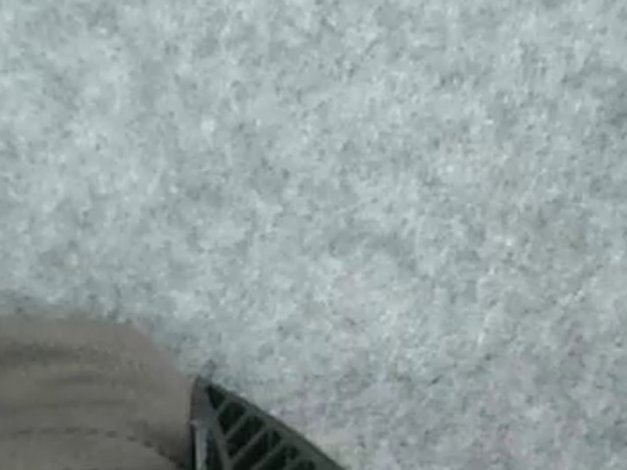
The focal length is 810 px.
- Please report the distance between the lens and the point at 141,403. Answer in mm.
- 118 mm.
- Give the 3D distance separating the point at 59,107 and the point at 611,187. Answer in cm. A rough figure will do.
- 9 cm.
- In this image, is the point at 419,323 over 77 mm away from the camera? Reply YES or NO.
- YES.
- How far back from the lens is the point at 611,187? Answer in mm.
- 133 mm.
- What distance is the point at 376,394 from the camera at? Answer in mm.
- 128 mm.
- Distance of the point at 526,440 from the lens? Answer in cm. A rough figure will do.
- 13 cm.
